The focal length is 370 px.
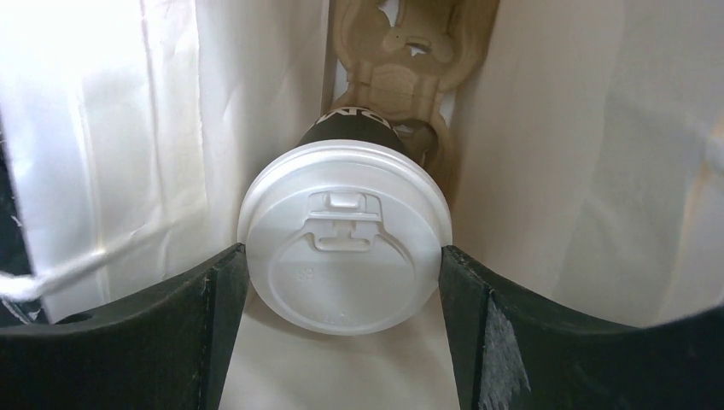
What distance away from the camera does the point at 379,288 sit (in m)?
0.149

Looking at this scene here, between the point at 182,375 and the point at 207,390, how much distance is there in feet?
0.064

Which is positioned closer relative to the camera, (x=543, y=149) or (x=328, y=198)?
(x=328, y=198)

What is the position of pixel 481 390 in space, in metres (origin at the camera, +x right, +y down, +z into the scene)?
(0.032, 0.048, 0.098)

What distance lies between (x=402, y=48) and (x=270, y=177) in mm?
131

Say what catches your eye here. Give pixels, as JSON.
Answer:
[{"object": "cardboard cup carrier", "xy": [401, 51]}]

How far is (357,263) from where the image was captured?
14.5 cm

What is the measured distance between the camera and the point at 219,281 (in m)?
0.114

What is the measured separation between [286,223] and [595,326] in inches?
3.88

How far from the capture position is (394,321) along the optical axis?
0.509ft

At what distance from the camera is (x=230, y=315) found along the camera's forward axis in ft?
0.408

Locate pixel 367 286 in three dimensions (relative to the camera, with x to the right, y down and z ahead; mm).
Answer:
(2, 31, 149)

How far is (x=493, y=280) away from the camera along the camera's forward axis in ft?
0.341

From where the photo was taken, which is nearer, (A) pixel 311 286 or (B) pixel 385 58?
(A) pixel 311 286

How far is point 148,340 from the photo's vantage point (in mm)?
76

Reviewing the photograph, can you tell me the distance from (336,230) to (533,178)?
8.8 cm

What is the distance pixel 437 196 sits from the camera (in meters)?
0.139

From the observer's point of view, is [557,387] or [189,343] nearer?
[557,387]
